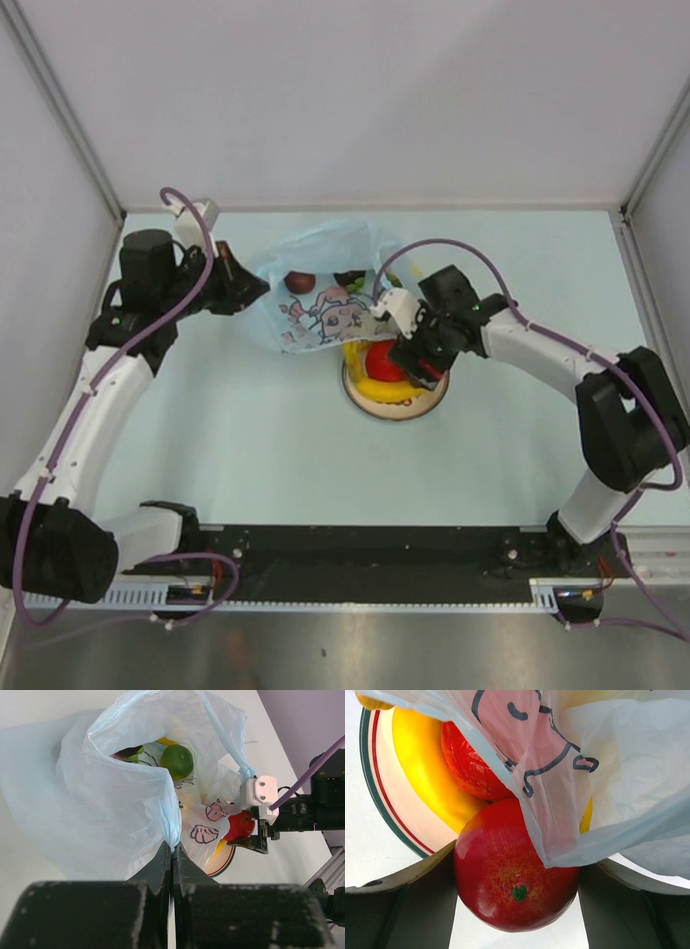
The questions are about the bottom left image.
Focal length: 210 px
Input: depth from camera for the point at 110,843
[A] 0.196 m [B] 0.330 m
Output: [B] 0.330 m
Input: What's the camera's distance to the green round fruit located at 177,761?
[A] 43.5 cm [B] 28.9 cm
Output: [A] 43.5 cm
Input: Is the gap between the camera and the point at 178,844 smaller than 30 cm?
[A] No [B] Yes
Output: [B] Yes
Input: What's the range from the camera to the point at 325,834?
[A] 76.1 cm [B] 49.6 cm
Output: [A] 76.1 cm
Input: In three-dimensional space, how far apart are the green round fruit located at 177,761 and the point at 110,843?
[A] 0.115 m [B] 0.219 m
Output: [B] 0.219 m
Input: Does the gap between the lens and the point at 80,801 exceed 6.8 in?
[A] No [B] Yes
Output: [B] Yes
